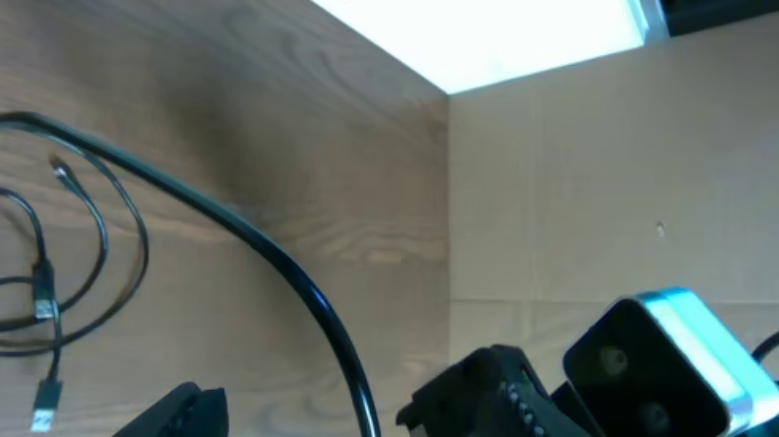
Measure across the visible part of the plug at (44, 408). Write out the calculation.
Physical span ≈ 4.0 cm
Endpoints: (40, 431), (51, 380)
Apparent span = √((51 − 40)² + (431 − 380)²) = 52 px
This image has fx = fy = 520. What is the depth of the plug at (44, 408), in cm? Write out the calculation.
Distance from the camera = focal length × physical span / apparent span = 520 × 4.0 / 52 = 40.0 cm
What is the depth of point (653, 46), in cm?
81.8
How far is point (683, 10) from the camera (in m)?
0.764
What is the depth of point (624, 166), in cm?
82.4
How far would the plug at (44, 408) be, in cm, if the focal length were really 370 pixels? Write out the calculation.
Distance from the camera = focal length × physical span / apparent span = 370 × 4.0 / 52 = 28.5 cm
